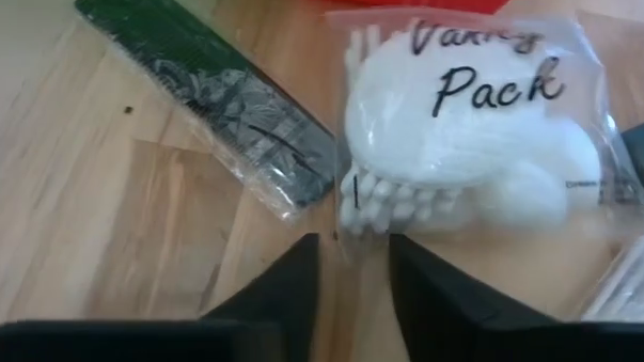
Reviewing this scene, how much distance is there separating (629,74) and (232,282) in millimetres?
189

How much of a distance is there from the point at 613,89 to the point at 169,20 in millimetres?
189

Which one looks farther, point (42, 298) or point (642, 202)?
point (642, 202)

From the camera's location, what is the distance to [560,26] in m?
0.156

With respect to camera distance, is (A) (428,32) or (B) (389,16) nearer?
(A) (428,32)

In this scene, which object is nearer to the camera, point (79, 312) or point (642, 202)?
point (79, 312)

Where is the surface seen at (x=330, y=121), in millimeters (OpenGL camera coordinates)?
(3, 22, -129)

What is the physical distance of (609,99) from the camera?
0.478 ft

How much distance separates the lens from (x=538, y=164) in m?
0.096

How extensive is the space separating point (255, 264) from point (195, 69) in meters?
0.075

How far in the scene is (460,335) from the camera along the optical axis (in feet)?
0.199

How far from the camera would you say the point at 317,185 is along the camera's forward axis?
117 millimetres

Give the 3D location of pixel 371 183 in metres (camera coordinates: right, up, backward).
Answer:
(0.014, -0.001, -0.096)

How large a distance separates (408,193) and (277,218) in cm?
4.4

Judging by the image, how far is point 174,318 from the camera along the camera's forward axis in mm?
100

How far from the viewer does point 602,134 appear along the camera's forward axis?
0.134m

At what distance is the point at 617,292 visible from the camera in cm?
10.5

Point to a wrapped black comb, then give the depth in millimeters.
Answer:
(213, 97), 126 millimeters
